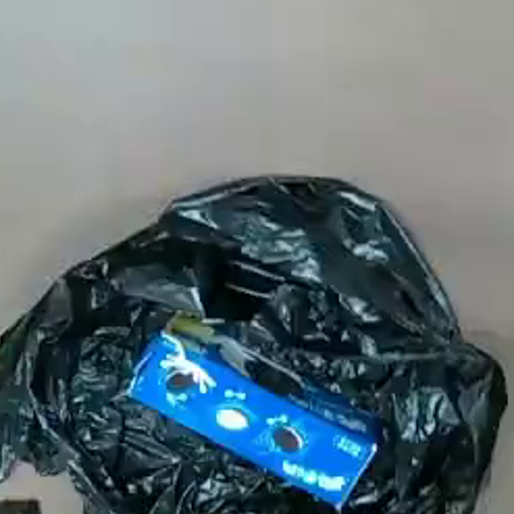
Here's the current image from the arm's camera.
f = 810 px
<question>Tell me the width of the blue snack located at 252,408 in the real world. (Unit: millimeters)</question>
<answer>Just about 65 millimeters.</answer>
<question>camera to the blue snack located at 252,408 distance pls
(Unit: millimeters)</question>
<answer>Depth: 571 millimeters.</answer>
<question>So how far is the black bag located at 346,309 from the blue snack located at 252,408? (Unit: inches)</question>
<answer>~4.3 inches</answer>
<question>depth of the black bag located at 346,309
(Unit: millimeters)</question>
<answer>Roughly 523 millimeters.</answer>
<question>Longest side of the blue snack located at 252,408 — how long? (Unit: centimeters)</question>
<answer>Maybe 17.6 centimeters.</answer>
